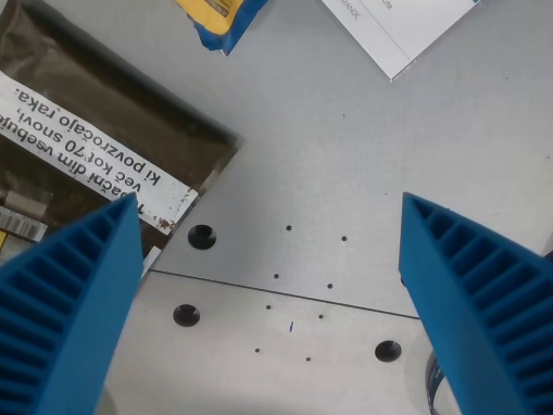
Find the real distance, not the image one, between the dark tobacco pouch @ (75, 128) and the table @ (357, 150). Give it in centimetres. Use a full sentence.
Answer: The table @ (357, 150) lies at a distance from the dark tobacco pouch @ (75, 128) of about 16.6 centimeters.
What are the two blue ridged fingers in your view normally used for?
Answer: Gripping objects
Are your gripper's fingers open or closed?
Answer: Your gripper's fingers are open.
closest to cam between point (164, 268) and point (503, 2)? Use a full sentence.
Answer: Of point (164, 268) and point (503, 2), the camera is closer to point (503, 2).
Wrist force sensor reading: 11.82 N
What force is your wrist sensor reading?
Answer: Your wrist force sensor reads 11.82 N.
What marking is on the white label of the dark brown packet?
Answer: Black printed text
